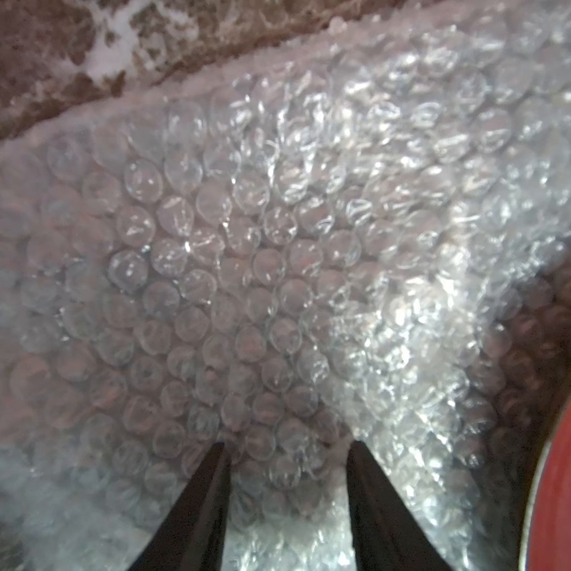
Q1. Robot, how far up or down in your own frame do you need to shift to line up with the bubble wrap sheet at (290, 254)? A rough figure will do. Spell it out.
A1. Up five centimetres.

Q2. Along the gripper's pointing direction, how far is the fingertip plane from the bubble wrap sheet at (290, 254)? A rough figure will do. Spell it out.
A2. Three centimetres.

